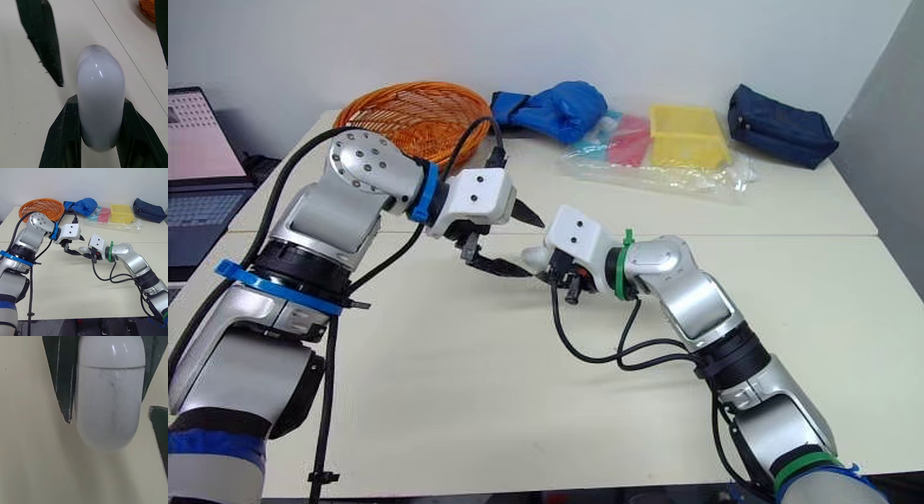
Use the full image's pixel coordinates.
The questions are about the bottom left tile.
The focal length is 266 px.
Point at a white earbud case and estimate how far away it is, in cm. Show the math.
Location: (110, 389)
Edge pixels: (76, 382), (142, 388)
Span in the image = √((142 − 76)² + (388 − 382)²) = 66 px
Actual span ≈ 2.3 cm
Depth = focal length × actual span / span in the image = 266 × 2.3 / 66 = 9.3 cm
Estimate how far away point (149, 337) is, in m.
0.101
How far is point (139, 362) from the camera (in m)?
0.091
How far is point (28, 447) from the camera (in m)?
0.210
